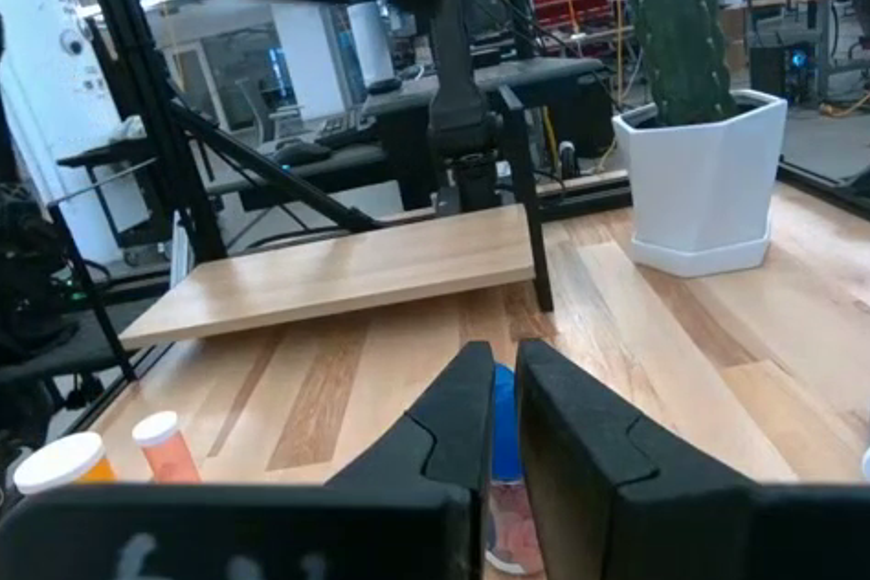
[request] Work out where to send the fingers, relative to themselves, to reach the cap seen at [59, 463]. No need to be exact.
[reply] 0.24 meters left; 0.18 meters down; 0.19 meters forward.
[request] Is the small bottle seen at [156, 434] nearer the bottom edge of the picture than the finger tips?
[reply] Yes.
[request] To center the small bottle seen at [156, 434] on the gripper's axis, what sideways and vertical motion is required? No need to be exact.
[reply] 0.19 meters left; 0.17 meters down.
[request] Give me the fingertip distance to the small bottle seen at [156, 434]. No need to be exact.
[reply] 0.34 meters.
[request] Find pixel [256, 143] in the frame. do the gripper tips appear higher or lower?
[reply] Lower.
